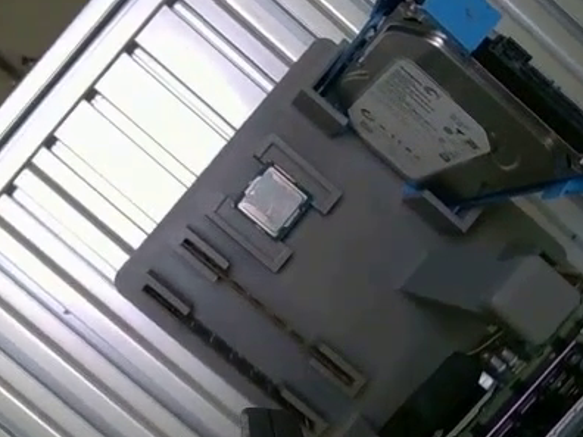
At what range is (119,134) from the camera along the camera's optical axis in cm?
36.5

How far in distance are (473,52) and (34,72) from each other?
26.1 cm

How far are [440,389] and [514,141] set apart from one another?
0.149m

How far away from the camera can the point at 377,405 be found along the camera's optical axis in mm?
373

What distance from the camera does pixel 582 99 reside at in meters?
0.407

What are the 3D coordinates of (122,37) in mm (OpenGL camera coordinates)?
(-107, 114, -367)

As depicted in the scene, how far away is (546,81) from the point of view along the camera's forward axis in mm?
236

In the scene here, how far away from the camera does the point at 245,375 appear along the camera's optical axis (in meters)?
0.362

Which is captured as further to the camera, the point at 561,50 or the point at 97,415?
the point at 561,50

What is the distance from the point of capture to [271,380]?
0.364 m

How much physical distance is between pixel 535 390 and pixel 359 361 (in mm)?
113

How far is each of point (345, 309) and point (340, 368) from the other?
3.8cm

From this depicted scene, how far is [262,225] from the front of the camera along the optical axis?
358 mm

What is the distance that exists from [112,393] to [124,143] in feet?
0.529

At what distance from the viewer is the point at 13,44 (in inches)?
41.73

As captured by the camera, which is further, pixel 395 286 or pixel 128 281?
pixel 395 286

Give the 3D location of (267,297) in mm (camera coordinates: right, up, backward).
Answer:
(-16, -50, -366)

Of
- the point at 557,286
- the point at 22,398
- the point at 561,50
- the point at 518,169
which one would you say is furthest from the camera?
the point at 561,50

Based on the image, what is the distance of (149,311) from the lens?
35.3 cm

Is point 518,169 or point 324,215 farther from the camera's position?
point 324,215

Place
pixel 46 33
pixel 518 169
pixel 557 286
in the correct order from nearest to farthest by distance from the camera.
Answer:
pixel 557 286 → pixel 518 169 → pixel 46 33

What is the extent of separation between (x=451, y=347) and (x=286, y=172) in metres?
0.155

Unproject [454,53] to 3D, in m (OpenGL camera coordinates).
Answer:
(0.061, 0.063, -0.236)
